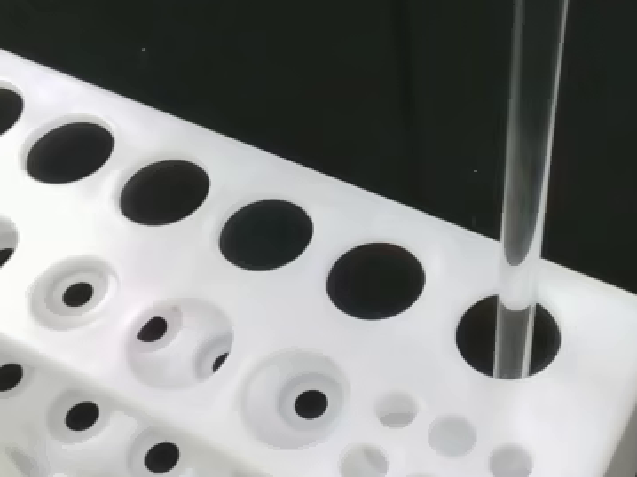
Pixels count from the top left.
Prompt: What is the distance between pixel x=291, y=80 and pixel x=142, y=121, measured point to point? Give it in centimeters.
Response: 13.7 cm

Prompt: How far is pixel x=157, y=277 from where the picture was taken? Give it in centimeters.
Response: 24.3 cm

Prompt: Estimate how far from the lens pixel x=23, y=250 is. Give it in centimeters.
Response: 25.2 cm

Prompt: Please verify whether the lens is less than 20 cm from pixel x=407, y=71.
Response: No

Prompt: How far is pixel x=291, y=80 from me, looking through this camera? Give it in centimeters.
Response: 40.1 cm

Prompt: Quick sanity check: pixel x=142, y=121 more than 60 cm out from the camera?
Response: No

